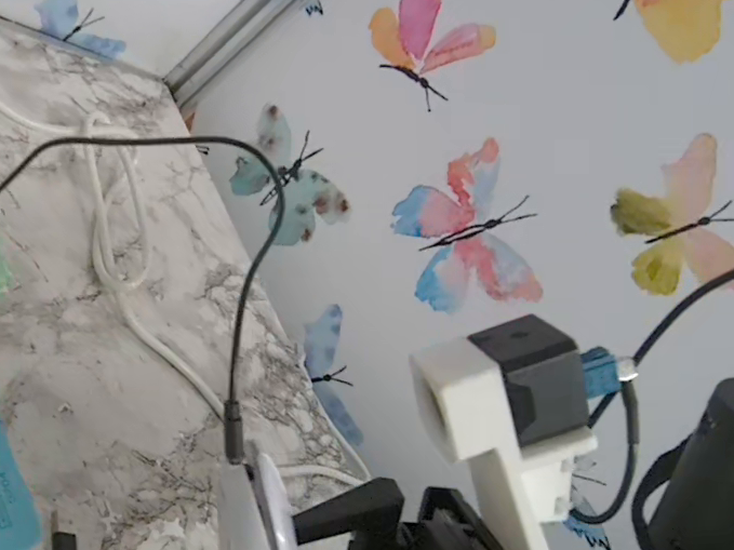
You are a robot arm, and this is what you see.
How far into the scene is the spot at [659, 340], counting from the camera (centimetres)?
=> Approximately 71.6cm.
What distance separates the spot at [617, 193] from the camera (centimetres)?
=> Approximately 72.7cm.
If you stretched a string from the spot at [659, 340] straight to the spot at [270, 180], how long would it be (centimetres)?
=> Approximately 39.2cm.
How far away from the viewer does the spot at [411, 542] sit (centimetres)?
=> Approximately 28.9cm.
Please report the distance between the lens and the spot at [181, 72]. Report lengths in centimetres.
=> Approximately 82.3cm.
